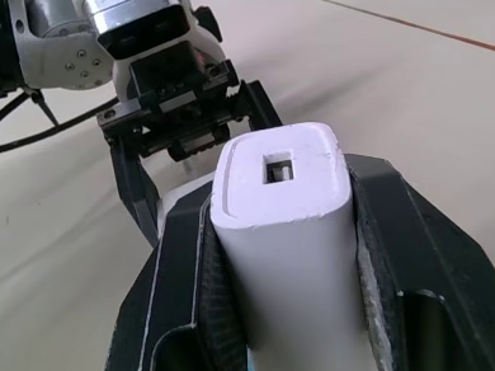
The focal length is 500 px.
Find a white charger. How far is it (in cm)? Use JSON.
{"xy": [282, 215], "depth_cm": 7.3}
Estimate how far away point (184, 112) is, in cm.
25.7
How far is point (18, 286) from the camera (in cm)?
29.3
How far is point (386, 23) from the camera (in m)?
0.385
